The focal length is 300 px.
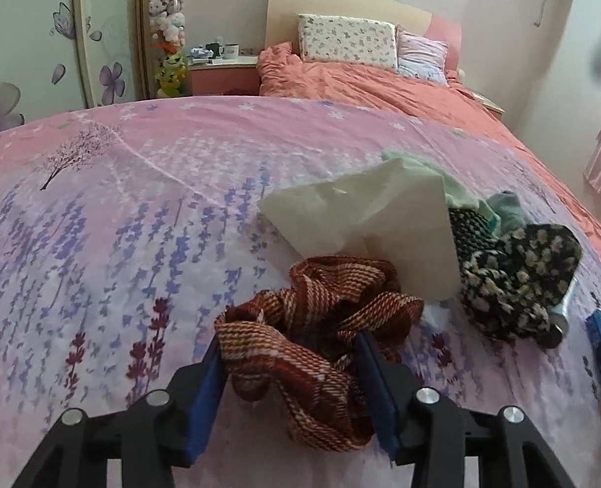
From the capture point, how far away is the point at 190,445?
0.059m

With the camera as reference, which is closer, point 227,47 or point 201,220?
point 201,220

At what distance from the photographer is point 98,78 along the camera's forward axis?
1130 mm

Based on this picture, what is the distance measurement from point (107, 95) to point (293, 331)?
1775 millimetres

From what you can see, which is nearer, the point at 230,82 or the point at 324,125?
the point at 324,125

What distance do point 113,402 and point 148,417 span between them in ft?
0.216

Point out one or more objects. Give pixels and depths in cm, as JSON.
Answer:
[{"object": "brown scrunchie", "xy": [321, 334], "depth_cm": 12.1}, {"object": "pink flowered sheet", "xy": [48, 261], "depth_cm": 14.9}, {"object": "floral scrunchie", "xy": [517, 281], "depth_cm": 13.1}, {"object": "crumpled tissue", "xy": [374, 226], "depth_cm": 14.5}]

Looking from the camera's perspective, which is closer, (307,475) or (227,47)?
(307,475)

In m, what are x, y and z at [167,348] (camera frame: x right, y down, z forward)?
(-0.062, 0.048, 0.127)

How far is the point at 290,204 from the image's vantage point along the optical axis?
0.577 feet

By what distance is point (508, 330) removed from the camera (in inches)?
5.13

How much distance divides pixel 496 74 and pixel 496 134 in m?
1.465

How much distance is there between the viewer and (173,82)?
1701mm

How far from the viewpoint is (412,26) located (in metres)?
1.688

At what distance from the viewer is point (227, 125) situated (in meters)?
0.294

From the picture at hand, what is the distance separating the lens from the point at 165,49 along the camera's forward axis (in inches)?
60.81

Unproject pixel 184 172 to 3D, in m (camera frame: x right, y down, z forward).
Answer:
(-0.092, -0.059, 0.226)

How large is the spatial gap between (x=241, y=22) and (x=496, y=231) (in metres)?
2.161
